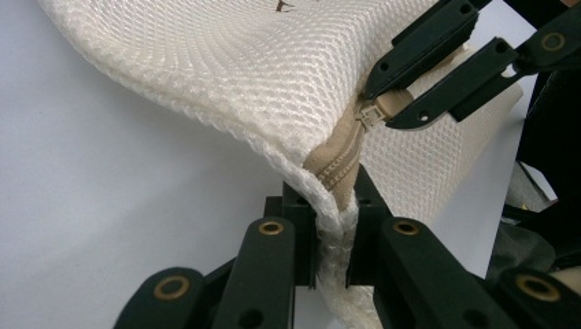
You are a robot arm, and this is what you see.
How far is the point at x=436, y=207 away from the tan zipper @ x=339, y=161, in cm?
About 10.1 cm
Estimate the distance from the camera to the point at x=402, y=177. Measure in cm.
About 14.6 cm
How far does the camera sit from the tan zipper @ x=339, y=161, in cm?
About 8.0 cm
the point at x=125, y=207 further from lens than the point at x=350, y=191
Yep
What distance is the point at x=235, y=207 from the camera at, in cm?
About 11.6 cm
What's the depth to the point at x=148, y=69, in cm?
About 8.4 cm
